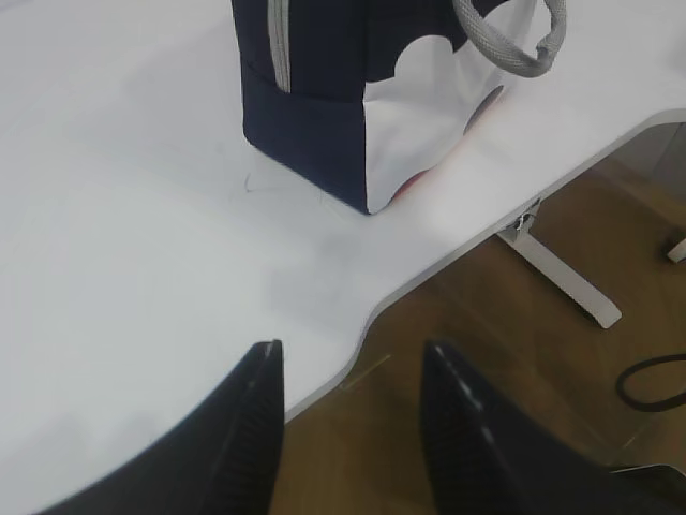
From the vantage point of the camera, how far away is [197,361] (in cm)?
35.7

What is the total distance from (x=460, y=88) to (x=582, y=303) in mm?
981

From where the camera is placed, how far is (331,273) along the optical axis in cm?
39.7

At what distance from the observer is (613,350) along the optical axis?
116.6 centimetres

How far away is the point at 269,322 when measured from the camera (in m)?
0.374

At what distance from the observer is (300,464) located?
105.2 centimetres

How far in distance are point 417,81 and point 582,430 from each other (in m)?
0.965

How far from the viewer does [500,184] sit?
446 millimetres

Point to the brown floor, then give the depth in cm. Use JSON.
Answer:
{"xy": [515, 355], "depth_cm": 116.7}

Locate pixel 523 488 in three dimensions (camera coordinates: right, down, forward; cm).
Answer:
(2.2, 3.0, 6.5)

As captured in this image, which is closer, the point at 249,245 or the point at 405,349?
the point at 249,245

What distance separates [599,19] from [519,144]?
236 millimetres

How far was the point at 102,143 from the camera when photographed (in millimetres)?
498

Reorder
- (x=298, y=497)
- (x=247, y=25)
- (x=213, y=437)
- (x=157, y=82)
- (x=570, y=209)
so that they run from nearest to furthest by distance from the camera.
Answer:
(x=213, y=437)
(x=247, y=25)
(x=157, y=82)
(x=298, y=497)
(x=570, y=209)

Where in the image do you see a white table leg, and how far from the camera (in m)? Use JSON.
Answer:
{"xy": [563, 274], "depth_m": 1.253}

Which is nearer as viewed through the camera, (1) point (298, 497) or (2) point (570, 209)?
(1) point (298, 497)

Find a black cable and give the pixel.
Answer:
(650, 407)

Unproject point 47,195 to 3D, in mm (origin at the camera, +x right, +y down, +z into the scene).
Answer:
(-254, -38, 458)

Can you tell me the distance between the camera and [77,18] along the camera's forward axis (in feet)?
2.098

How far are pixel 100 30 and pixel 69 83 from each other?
0.102 m
